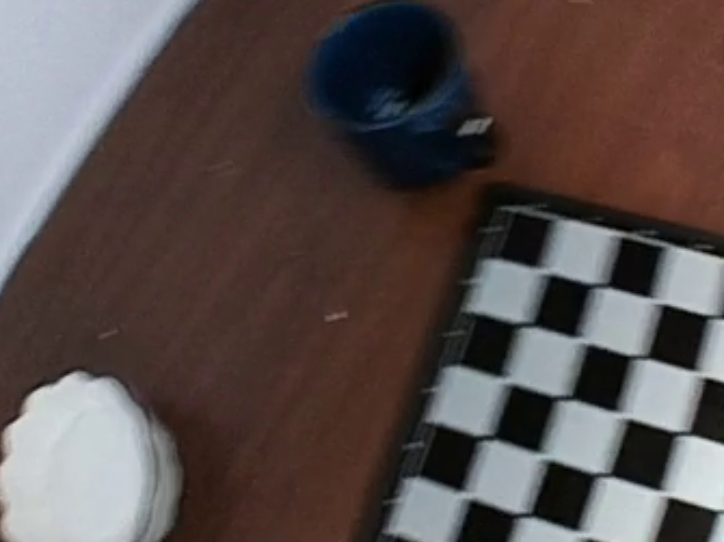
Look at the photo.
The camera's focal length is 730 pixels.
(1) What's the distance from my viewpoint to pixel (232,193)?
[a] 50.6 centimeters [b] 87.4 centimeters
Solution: a
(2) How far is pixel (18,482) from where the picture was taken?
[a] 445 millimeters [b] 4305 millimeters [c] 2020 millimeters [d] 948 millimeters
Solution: a
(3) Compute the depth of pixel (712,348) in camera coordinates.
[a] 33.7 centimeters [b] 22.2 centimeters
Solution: a
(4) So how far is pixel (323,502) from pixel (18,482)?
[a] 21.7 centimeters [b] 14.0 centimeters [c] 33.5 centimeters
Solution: a
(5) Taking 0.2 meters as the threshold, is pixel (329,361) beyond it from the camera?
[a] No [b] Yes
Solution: b
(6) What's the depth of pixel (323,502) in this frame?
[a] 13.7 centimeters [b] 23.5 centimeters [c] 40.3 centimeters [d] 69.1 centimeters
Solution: c
